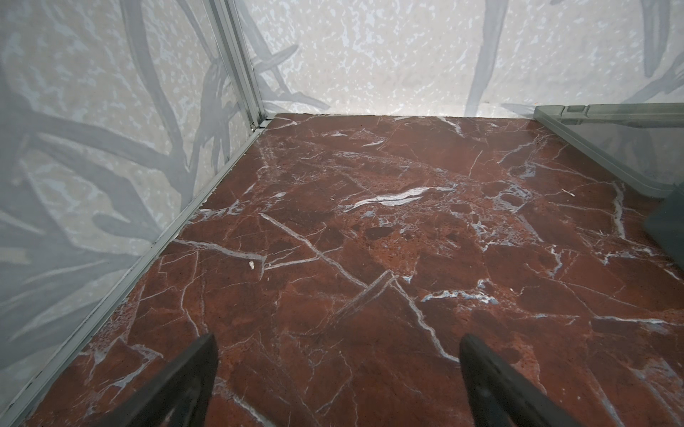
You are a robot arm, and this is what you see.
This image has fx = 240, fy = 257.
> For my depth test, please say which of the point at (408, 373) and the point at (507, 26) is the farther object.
point at (507, 26)
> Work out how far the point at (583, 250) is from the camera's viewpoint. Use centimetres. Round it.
20
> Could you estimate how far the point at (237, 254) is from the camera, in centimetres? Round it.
23
